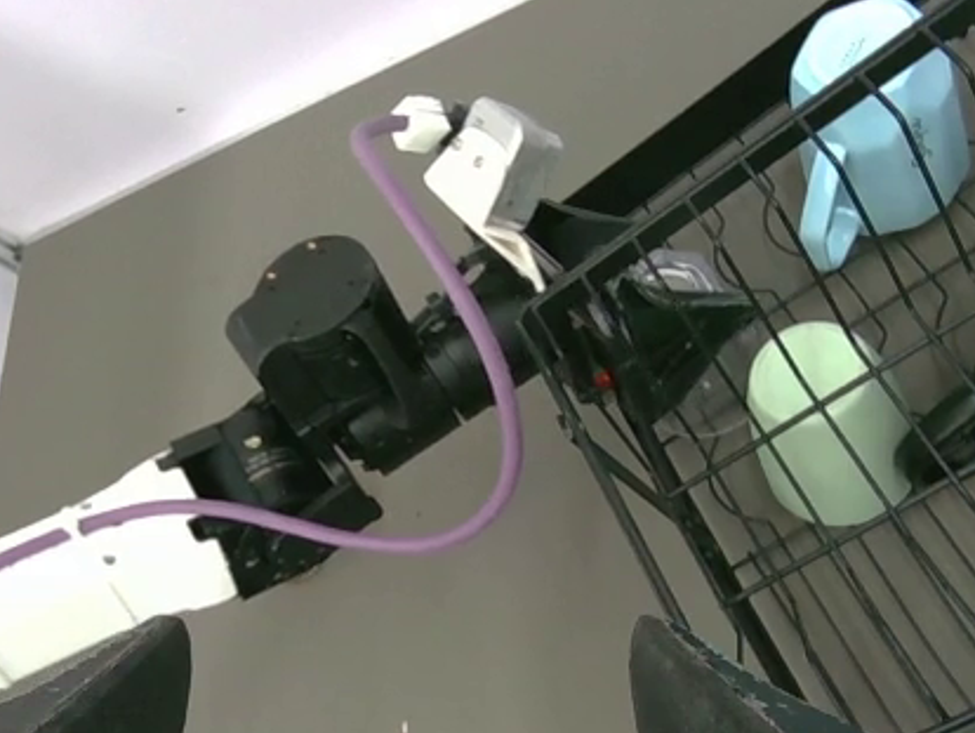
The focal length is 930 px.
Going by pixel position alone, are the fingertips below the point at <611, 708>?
no
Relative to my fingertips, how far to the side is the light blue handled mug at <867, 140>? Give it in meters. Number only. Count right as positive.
+0.222
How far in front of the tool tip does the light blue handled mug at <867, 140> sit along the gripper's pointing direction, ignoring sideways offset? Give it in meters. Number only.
0.351
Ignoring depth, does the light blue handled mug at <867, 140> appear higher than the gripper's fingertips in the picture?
yes
